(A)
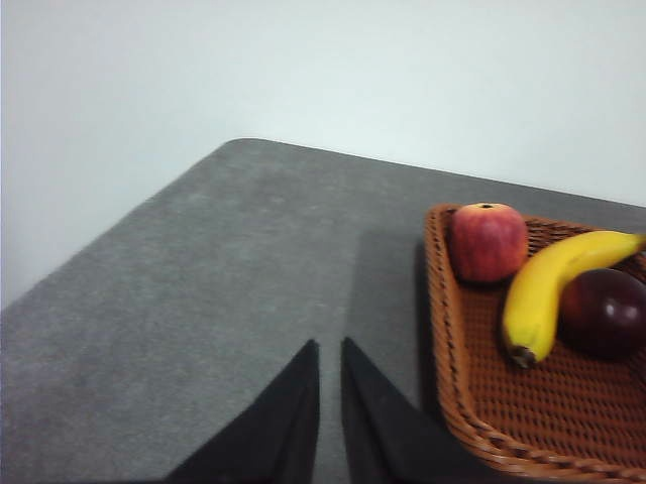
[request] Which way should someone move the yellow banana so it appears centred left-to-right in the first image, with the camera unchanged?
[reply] Left.
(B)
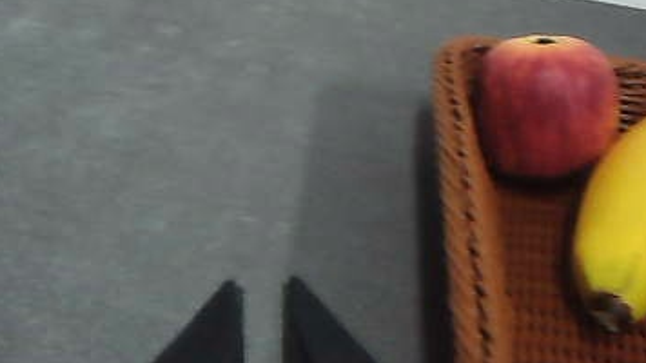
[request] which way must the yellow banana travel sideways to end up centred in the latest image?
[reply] Left.
